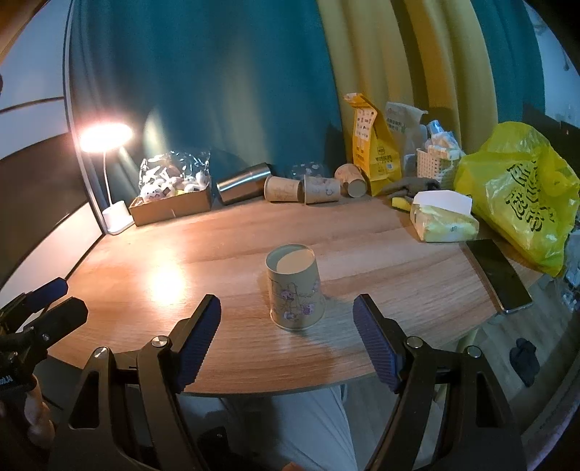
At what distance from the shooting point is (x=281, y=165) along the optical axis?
2.163 ft

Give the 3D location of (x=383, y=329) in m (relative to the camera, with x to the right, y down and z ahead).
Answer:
(0.040, 0.038, 0.080)

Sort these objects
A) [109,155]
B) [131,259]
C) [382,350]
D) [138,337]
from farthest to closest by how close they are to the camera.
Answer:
1. [109,155]
2. [131,259]
3. [138,337]
4. [382,350]

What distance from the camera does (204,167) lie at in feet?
2.041

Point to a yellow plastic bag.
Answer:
[518, 192]

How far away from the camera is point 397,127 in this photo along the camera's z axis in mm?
507

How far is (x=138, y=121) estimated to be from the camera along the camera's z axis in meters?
0.496

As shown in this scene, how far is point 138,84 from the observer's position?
436 mm

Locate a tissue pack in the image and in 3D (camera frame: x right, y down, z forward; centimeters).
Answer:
(442,217), at (26.9, -3.4, 31.6)

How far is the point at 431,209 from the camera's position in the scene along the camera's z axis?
0.331 metres

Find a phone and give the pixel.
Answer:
(496, 275)

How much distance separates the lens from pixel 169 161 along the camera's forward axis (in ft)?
1.868

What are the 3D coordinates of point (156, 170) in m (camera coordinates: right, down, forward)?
(-0.385, -0.200, 0.562)

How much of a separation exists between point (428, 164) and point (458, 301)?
34.8cm

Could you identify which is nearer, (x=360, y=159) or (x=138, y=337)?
(x=138, y=337)

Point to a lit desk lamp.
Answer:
[104, 138]

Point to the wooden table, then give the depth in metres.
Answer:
(380,254), 0.341 metres

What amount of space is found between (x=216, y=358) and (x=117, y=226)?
0.595 meters

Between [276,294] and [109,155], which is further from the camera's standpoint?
[109,155]

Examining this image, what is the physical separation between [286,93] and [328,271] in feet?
1.717

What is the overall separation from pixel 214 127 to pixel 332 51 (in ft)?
1.418

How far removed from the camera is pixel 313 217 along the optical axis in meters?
0.478
